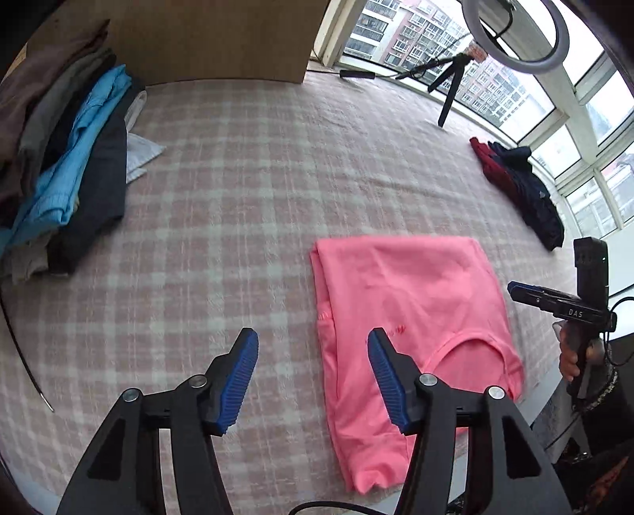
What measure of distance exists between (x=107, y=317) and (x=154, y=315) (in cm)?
3.6

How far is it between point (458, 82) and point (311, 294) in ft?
1.58

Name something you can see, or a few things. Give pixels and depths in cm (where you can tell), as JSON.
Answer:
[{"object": "ring light", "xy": [515, 35]}, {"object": "pink-and-white checked bed cover", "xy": [246, 190], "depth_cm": 16.6}, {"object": "tripod", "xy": [452, 87]}, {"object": "pink shirt", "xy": [412, 317], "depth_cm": 17.0}, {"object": "wooden board", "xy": [206, 35]}]

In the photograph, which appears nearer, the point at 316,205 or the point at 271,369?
the point at 271,369

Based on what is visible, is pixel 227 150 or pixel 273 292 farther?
pixel 227 150

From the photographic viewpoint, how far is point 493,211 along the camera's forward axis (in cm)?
27.4

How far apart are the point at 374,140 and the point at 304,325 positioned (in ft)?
0.69

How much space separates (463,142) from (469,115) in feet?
0.77

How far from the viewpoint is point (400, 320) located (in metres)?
0.17

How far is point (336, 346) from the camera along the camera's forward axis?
5.73 inches

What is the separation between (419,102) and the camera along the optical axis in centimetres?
34.4

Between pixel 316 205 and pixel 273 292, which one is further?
pixel 316 205

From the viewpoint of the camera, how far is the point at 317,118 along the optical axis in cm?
22.3

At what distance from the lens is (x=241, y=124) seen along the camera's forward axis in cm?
19.1

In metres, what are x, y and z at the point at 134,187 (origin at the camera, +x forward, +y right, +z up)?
(0.141, -0.135, 0.061)

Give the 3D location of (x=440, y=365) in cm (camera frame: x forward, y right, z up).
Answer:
(16.5, 10.3, -7.8)

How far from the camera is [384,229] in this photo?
189 millimetres

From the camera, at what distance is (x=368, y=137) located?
23.5 centimetres
